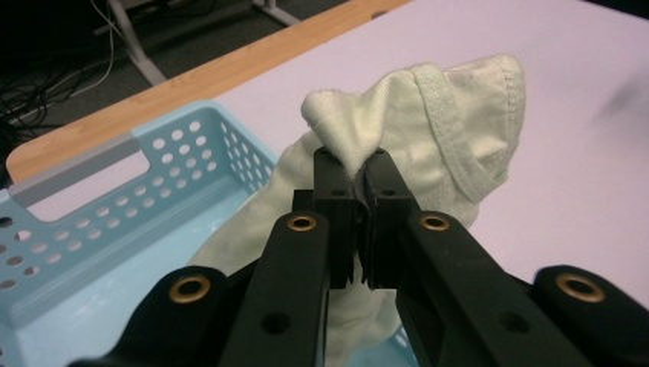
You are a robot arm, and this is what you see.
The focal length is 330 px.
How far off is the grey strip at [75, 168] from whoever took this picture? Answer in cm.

22.5

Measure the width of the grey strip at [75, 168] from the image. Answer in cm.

1.6

